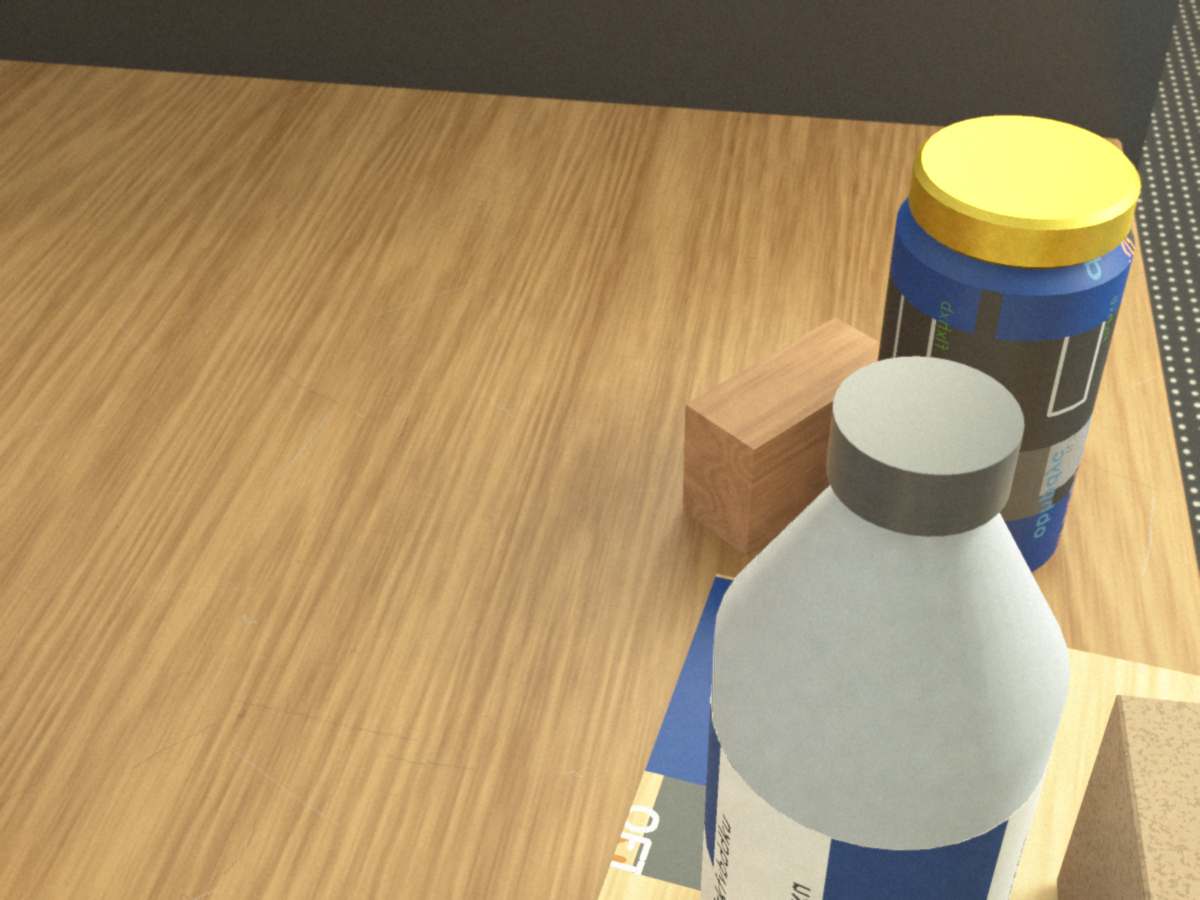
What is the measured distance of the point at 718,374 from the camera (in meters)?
0.537

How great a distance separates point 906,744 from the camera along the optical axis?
0.796ft

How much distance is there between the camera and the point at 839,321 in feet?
1.592

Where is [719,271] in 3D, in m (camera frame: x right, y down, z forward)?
(0.048, -0.072, 0.589)

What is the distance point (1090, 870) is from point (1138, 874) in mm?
44

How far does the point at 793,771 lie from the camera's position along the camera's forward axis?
0.253 m

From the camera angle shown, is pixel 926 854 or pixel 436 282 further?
pixel 436 282

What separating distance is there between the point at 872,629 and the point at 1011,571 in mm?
27

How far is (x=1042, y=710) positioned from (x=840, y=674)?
37 millimetres

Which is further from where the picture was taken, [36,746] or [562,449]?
[562,449]

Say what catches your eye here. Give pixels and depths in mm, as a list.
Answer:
- bottle (887, 663): 240 mm
- jar (1018, 286): 377 mm

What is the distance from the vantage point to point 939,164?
38.9cm

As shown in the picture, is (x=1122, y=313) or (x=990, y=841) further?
(x=1122, y=313)

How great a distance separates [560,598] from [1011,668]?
222 millimetres

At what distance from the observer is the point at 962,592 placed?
238 mm

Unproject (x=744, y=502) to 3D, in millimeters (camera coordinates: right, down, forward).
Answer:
(45, 16, 452)

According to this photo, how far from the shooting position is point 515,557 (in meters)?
0.466

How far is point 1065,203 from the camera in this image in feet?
1.222
